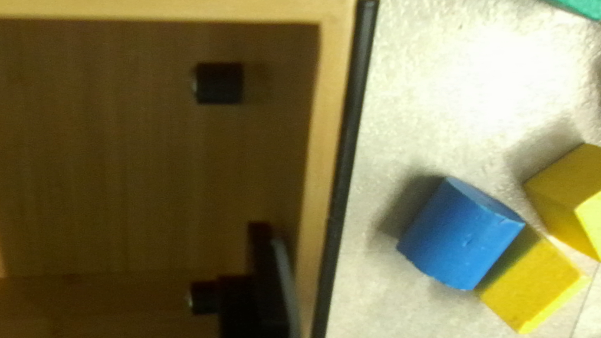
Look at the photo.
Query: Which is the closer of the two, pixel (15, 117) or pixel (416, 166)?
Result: pixel (15, 117)
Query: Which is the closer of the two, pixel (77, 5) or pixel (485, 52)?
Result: pixel (77, 5)
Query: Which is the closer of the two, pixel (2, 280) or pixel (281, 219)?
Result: pixel (281, 219)
